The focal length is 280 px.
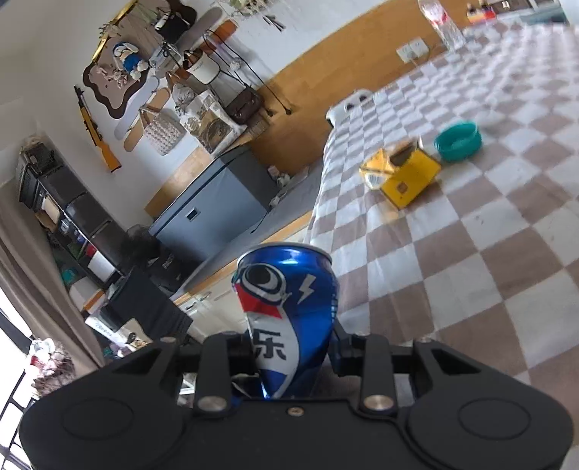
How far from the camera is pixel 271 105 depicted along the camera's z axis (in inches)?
57.78

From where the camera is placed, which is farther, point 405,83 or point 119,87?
point 119,87

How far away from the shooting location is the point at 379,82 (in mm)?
1294

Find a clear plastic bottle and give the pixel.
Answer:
(440, 17)

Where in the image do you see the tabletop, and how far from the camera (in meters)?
(501, 254), 0.121 meters

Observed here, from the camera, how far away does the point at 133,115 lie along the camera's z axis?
1.62 meters

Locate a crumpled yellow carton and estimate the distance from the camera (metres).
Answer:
(402, 174), 0.212 metres

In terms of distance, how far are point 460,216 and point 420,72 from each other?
587 mm

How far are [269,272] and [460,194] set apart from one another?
16.3cm

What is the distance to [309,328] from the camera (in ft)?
0.34

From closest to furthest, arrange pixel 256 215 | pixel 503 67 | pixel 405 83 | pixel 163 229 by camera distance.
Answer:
pixel 503 67
pixel 405 83
pixel 256 215
pixel 163 229

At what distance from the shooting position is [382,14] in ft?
3.56

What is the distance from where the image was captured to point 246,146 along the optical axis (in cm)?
158.4

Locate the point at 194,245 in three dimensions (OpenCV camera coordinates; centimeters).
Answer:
(-56.5, 5.9, 162.3)

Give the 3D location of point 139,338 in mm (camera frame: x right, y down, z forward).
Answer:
(-727, 486, 1165)

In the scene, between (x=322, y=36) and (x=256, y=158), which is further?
(x=256, y=158)

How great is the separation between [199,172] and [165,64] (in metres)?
0.76

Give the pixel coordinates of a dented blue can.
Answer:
(287, 315)

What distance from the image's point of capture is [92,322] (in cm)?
146.1

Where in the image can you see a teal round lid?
(457, 139)

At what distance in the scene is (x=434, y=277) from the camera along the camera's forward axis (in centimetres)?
14.7

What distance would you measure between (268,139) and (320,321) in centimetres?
158.6
